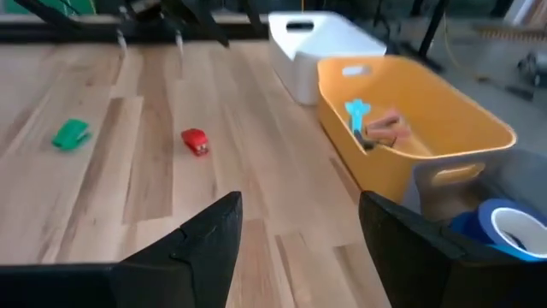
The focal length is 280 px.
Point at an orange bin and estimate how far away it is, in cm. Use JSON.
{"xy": [460, 136], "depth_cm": 31.0}
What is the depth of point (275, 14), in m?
0.500
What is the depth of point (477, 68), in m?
2.834
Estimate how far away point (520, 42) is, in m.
3.637
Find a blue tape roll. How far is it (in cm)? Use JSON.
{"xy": [506, 225], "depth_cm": 22.0}
